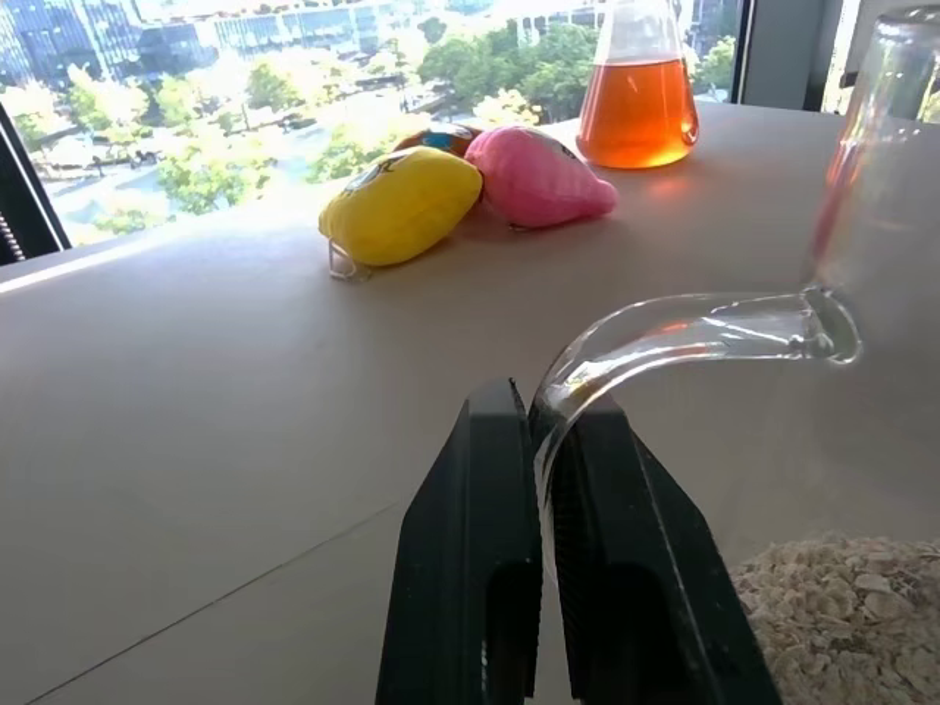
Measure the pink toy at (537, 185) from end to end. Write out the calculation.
Physical span ≈ 8.4 cm
Endpoints: (479, 136), (577, 218)
Span in the image = √((577 − 479)² + (218 − 136)²) = 128 px
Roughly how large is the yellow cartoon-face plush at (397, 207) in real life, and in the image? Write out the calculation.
Physical span ≈ 8.6 cm
Endpoints: (350, 256), (451, 154)
Span in the image = √((451 − 350)² + (256 − 154)²) = 144 px
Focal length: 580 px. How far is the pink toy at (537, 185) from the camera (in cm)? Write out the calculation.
Distance from the camera = focal length × physical span ÷ span in the image = 580 × 8.4 ÷ 128 = 38.1 cm
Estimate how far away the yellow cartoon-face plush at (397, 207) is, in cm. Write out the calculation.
Distance from the camera = focal length × physical span ÷ span in the image = 580 × 8.6 ÷ 144 = 34.6 cm
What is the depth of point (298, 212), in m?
0.454
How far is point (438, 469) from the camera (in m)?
0.074
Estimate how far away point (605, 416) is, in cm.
7.9
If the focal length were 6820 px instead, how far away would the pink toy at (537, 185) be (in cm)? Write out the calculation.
Distance from the camera = focal length × physical span ÷ span in the image = 6820 × 8.4 ÷ 128 = 447.6 cm
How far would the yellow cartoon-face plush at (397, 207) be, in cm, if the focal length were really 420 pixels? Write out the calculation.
Distance from the camera = focal length × physical span ÷ span in the image = 420 × 8.6 ÷ 144 = 25.1 cm
